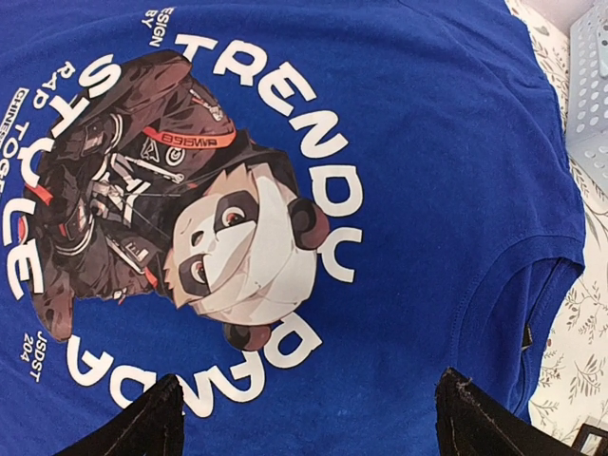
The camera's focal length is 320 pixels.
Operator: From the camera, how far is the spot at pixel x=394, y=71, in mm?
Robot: It's about 185 mm away.
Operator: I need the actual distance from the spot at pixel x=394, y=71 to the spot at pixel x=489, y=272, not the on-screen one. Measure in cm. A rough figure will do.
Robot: Around 14 cm, point to point.
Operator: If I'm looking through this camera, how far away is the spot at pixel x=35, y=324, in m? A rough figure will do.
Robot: That's 0.14 m.
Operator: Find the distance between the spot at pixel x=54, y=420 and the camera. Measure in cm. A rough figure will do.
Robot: Roughly 13 cm from the viewpoint.
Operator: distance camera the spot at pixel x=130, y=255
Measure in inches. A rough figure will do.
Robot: 6 in, roughly.
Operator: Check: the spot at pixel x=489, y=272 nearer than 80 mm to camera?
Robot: nope
